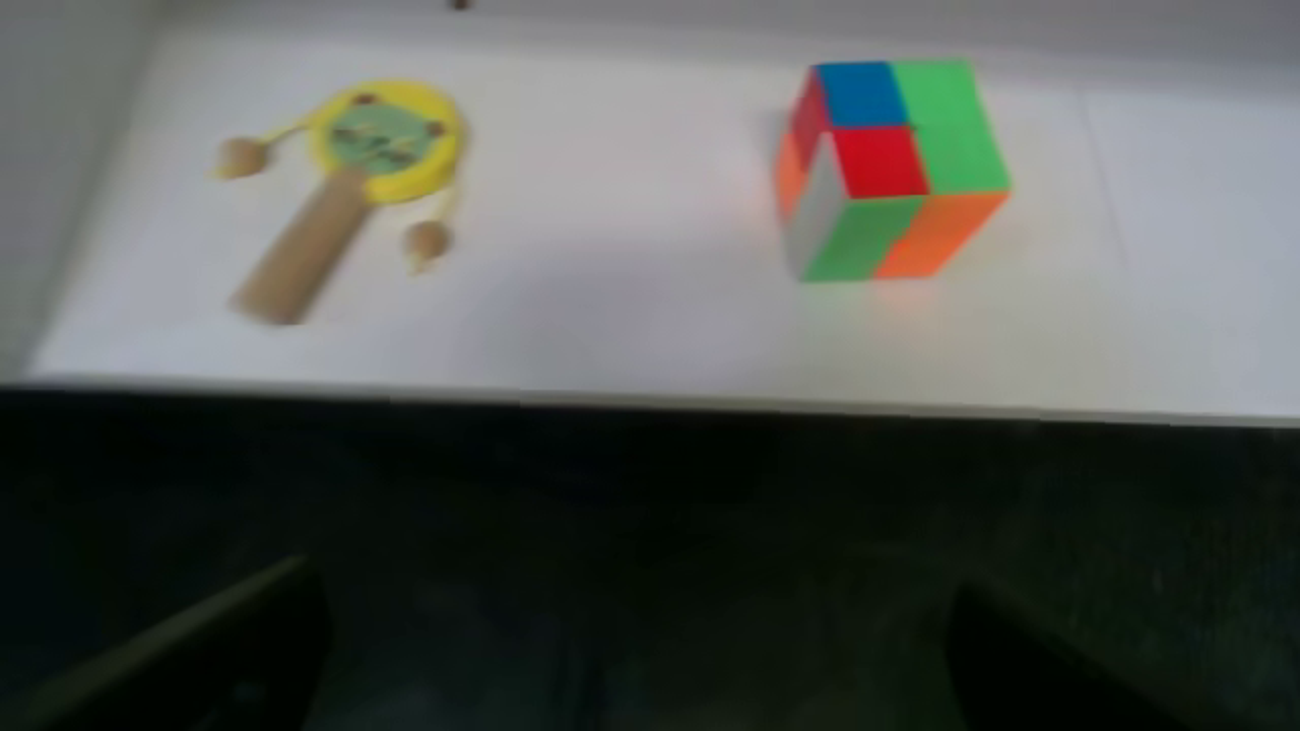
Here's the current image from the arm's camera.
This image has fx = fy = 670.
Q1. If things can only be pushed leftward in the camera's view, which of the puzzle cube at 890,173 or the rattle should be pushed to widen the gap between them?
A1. The rattle

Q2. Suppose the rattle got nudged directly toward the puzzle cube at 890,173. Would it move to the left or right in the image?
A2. Right

